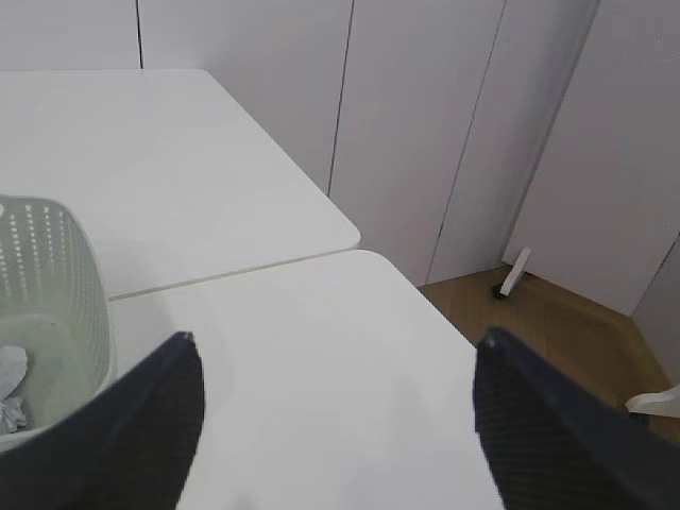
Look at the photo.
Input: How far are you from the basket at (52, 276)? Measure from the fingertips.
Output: 13.3 inches
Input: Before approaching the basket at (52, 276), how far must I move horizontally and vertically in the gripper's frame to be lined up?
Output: left by 8.1 inches, down by 4.5 inches
